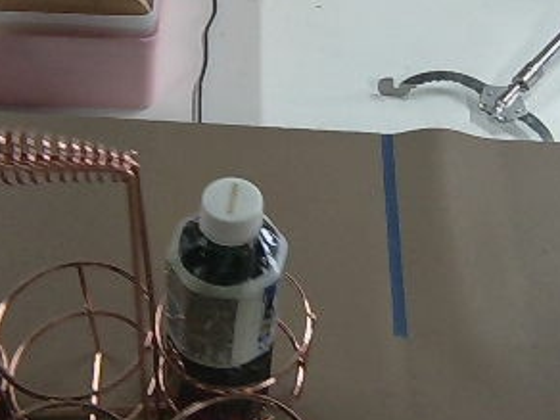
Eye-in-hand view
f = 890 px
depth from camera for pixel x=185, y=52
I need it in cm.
94.9 cm
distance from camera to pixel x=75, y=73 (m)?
0.844 m
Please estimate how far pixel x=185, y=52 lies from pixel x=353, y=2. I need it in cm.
21.0 cm
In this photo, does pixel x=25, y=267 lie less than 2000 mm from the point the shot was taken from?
yes
